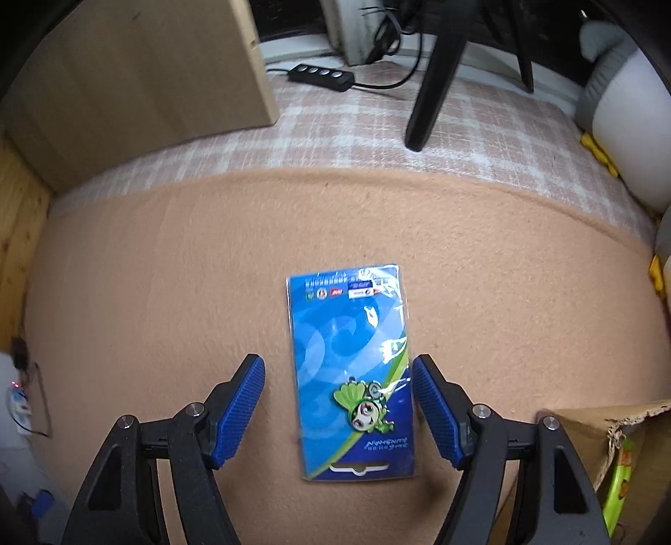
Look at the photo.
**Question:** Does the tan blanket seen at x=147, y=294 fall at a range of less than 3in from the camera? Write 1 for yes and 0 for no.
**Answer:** 0

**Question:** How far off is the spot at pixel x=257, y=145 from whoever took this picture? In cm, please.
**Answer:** ~17.9cm

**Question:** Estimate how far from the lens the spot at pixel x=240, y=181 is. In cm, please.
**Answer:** ~16.9cm

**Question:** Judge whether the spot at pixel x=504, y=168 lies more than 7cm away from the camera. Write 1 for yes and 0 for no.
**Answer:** 1

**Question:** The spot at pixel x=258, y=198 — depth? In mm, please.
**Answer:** ~162mm

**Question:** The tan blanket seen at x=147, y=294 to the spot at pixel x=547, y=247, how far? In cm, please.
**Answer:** ~28.9cm

